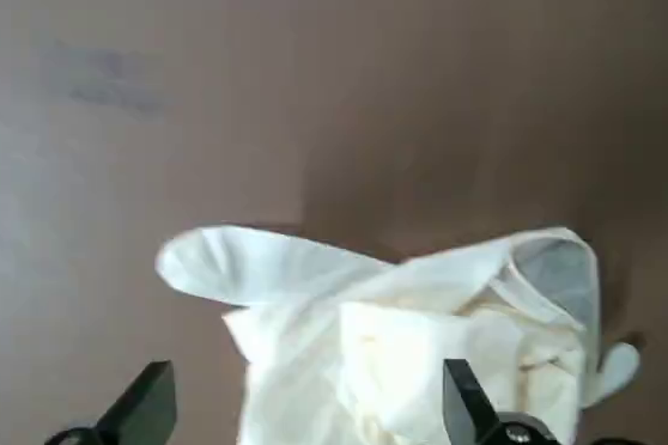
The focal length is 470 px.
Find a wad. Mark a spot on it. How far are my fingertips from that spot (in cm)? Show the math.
Where the fingertips would meet: pixel (312, 365), depth ≈ 15.6 cm
Wad: pixel (408, 333), depth ≈ 17.0 cm
Forward = object depth - fingertip depth = 17.0 - 15.6 = 1.4 cm
Right of the fingertips ≈ 3.5 cm
Down from the fingertips ≈ -0.7 cm
Total distance = √(forward² + right² + down²) = √(1.4² + 3.5² + (-0.7)²) = 3.8 cm
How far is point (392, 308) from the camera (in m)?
0.172
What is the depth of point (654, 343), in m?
0.198
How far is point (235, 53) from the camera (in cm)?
15.5
